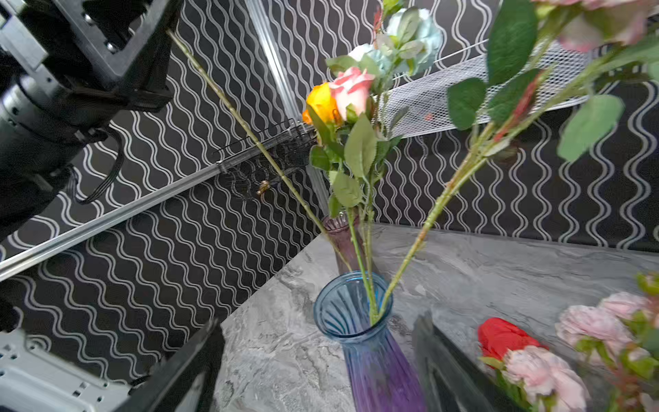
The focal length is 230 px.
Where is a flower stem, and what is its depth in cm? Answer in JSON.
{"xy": [172, 35], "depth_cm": 18.3}
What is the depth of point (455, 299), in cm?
48.9
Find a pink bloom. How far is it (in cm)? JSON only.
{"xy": [351, 88], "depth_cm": 26.1}
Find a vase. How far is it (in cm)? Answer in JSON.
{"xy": [381, 372], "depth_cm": 28.2}
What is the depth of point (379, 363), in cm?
27.9
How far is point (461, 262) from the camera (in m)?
0.57
